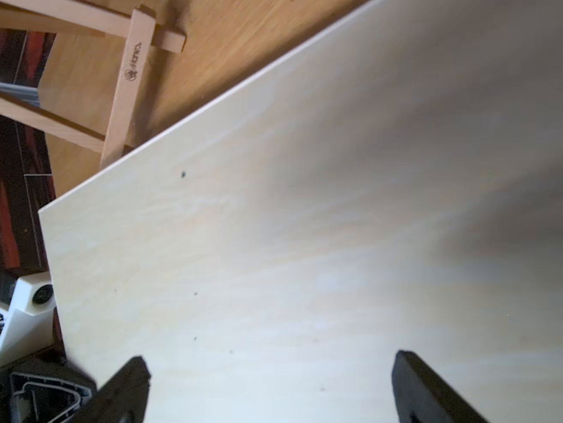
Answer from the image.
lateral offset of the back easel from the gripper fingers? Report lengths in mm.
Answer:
Left: 197 mm
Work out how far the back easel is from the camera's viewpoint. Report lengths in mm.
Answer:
Around 263 mm
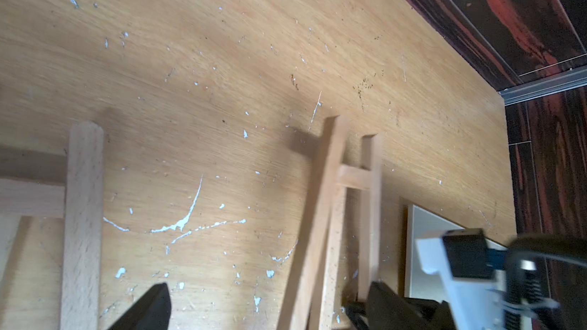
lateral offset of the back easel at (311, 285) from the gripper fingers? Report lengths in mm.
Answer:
Right: 43 mm
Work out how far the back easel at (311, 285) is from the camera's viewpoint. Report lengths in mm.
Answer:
Around 215 mm
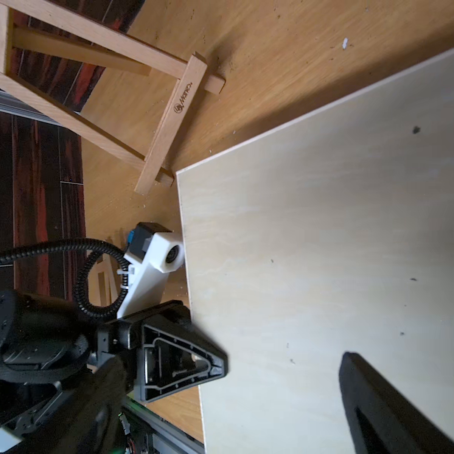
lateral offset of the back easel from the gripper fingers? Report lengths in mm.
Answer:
Left: 234 mm
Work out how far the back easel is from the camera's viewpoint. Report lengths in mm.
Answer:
Around 266 mm
